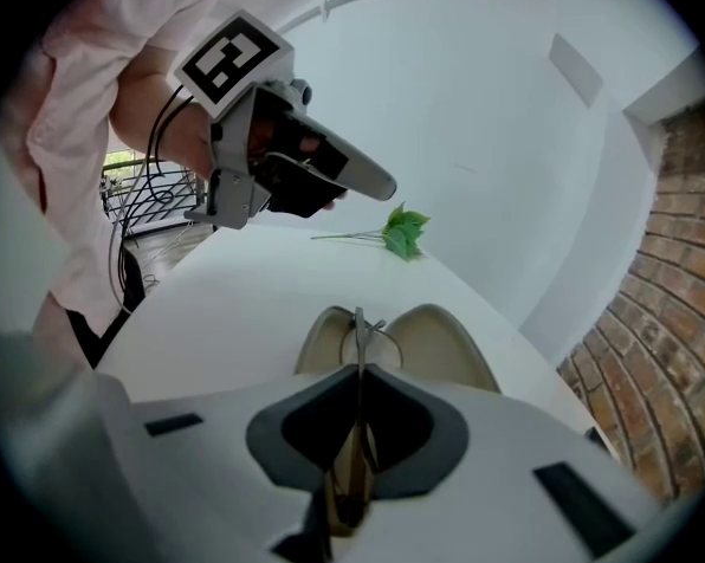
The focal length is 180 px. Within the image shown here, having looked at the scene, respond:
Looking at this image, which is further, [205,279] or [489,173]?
[489,173]

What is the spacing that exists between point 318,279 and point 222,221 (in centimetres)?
18.2

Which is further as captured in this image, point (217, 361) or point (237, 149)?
point (217, 361)

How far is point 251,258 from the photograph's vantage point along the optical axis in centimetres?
32.2

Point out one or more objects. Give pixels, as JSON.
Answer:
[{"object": "open case", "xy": [444, 342]}, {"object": "glasses", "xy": [364, 331]}]

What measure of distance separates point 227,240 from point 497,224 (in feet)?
2.63

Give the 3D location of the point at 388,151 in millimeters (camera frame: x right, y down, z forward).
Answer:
(145, -531, 620)

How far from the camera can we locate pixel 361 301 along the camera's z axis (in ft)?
0.91

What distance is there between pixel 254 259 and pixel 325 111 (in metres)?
0.85

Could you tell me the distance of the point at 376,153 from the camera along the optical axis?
0.64 meters

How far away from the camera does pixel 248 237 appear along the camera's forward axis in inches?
15.65

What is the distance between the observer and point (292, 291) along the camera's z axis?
0.27 m

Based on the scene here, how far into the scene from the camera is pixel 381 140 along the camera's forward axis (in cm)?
61.3

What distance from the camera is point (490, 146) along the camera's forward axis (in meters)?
0.41

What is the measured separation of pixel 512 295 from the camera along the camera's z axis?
0.51 metres

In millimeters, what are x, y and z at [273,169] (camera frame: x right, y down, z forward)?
(-69, -97, 133)

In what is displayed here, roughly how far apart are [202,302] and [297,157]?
0.730 feet

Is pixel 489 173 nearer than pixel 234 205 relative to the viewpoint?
No
